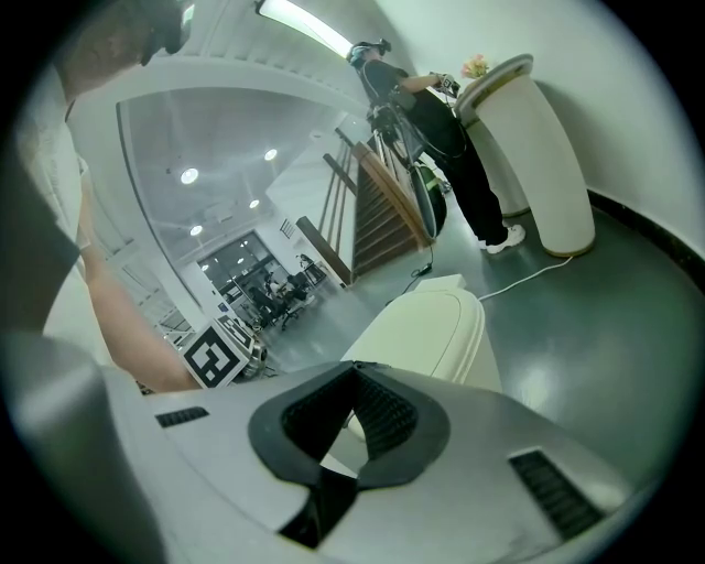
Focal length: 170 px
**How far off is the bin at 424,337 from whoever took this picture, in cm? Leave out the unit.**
22.1

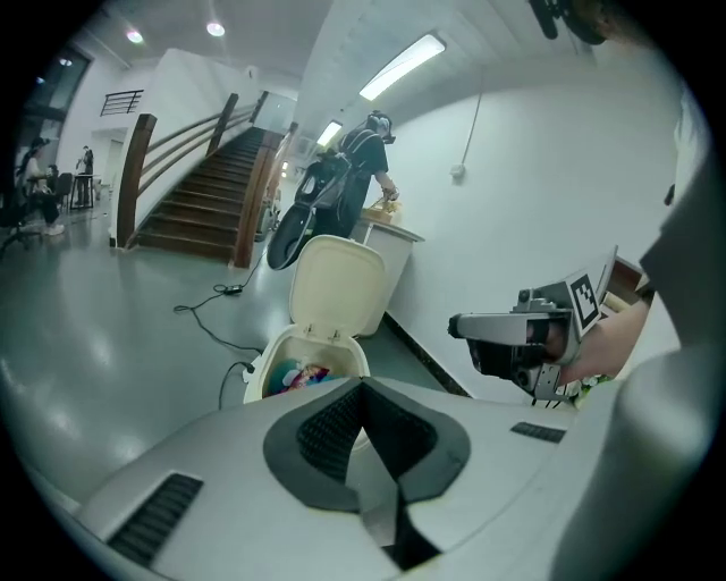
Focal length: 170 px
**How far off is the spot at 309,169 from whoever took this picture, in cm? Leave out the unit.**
95.8

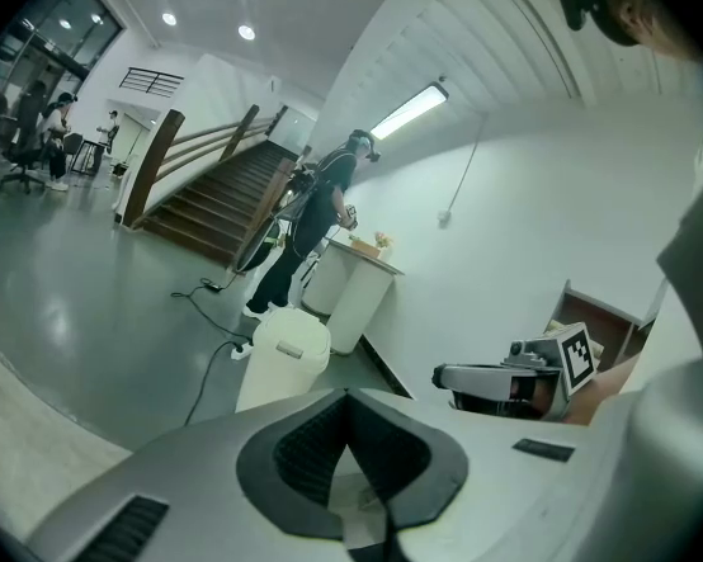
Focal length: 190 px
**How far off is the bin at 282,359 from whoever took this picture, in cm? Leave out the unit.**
43.2

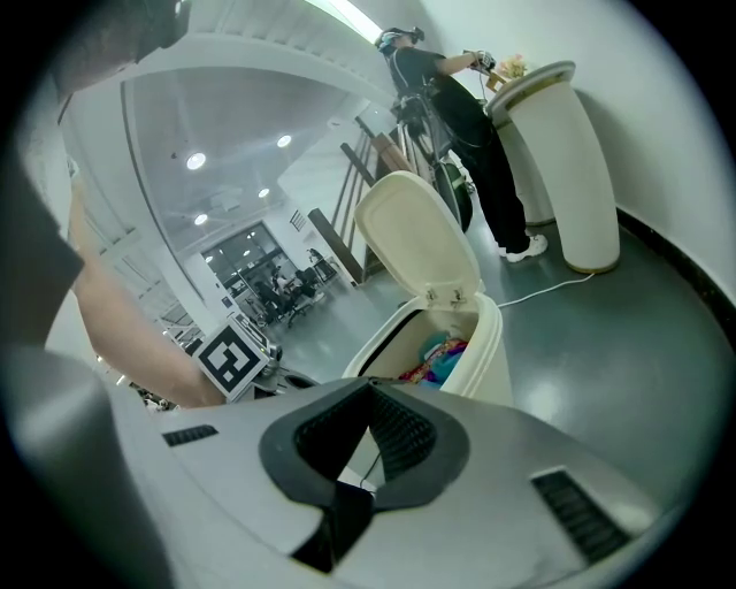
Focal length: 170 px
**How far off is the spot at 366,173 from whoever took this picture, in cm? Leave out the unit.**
348.8

